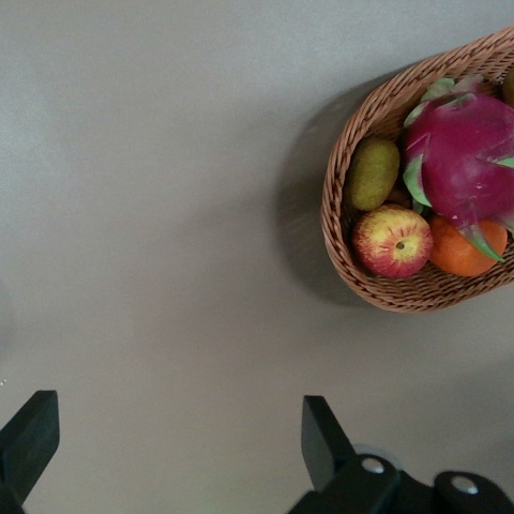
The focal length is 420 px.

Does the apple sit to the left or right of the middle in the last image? right
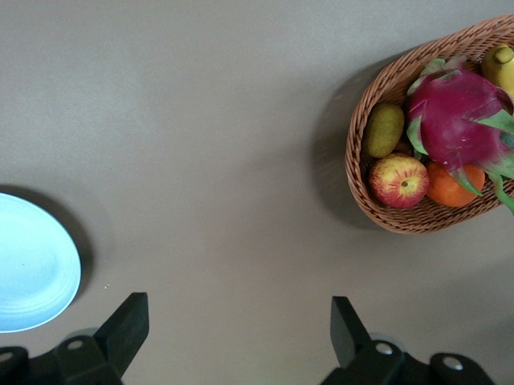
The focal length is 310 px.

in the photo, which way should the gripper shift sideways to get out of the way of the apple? left
